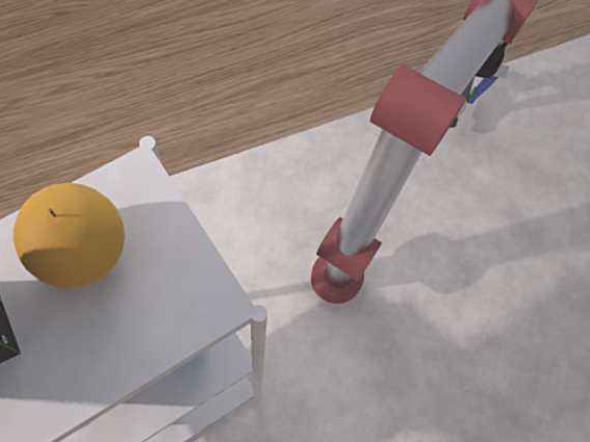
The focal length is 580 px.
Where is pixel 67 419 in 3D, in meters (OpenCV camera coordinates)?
(-0.176, 0.153, 0.429)

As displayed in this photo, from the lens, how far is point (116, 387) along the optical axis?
442 mm

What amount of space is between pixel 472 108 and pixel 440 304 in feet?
1.443

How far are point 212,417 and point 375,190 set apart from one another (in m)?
0.479

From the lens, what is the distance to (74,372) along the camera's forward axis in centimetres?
44.4

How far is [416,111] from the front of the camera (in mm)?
627

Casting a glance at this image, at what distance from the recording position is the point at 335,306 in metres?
1.052

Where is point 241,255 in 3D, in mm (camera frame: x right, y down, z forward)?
(-100, 65, 1080)

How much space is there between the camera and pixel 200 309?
472mm

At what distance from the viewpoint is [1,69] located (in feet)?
7.533

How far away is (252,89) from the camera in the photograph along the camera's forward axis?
2.327 m

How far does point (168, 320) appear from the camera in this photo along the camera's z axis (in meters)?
0.466

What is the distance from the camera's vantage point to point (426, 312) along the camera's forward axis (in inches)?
41.68

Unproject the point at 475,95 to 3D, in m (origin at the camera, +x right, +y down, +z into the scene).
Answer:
(0.335, -0.234, 1.110)

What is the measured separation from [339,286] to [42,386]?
64.5cm
